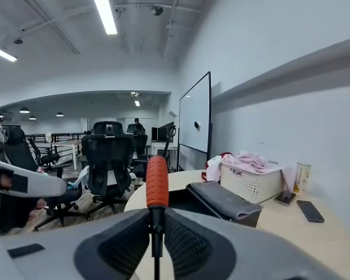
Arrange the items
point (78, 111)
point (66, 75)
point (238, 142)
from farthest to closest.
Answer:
point (78, 111)
point (66, 75)
point (238, 142)

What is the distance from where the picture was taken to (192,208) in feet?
1.381

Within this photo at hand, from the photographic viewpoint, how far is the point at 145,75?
294.6 centimetres

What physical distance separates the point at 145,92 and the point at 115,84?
2.606 feet

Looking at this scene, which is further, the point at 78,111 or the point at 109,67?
the point at 78,111

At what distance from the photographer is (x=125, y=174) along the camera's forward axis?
4.218ft

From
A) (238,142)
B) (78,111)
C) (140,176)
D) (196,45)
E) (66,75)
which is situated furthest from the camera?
(78,111)

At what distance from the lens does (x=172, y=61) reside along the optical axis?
3.100 meters

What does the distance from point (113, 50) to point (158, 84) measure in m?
1.614

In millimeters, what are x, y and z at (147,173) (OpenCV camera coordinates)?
(-28, 36, 123)

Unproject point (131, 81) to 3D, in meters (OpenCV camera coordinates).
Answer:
(-1.079, -1.540, 2.865)

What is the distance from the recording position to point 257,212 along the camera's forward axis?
28.2 centimetres

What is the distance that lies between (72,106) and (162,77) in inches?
127.87

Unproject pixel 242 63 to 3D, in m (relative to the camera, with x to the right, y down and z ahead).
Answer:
(0.599, -0.669, 0.937)

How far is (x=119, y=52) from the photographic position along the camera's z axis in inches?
107.43

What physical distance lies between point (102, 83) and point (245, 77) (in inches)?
123.92

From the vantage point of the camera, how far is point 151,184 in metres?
0.115

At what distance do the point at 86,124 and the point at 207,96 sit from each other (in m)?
4.108

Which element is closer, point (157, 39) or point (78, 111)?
point (157, 39)

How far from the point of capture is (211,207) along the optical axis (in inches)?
12.87

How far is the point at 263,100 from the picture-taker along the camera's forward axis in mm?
906

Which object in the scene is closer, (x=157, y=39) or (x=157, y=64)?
(x=157, y=39)

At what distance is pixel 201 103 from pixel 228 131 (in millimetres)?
450
